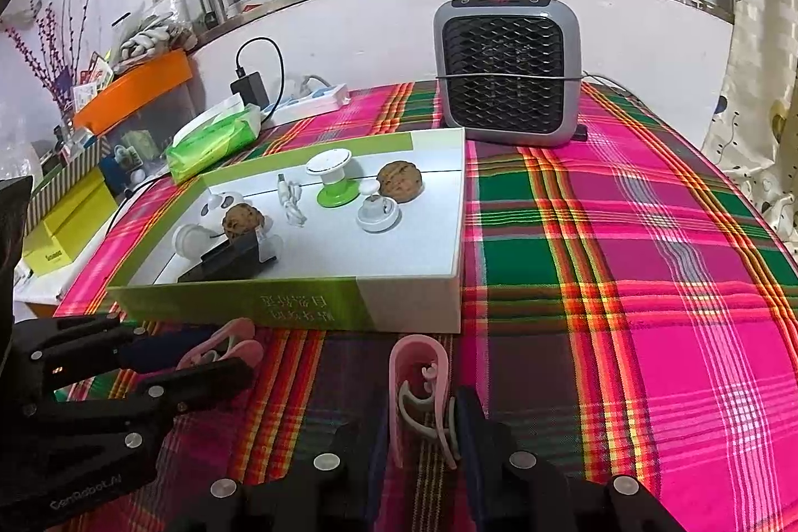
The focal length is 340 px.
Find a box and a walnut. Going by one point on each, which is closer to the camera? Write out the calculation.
Box: at (417, 289), depth ≈ 12.6 cm
Walnut: at (401, 178), depth ≈ 20.5 cm
Comparison: 12.6 < 20.5
Closer to the camera: box
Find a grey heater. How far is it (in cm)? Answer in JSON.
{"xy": [510, 70], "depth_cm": 20.6}
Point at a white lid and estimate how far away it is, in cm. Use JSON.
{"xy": [327, 160], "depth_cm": 21.2}
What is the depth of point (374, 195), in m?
0.192
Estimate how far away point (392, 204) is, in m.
0.196
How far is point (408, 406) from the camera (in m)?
0.121
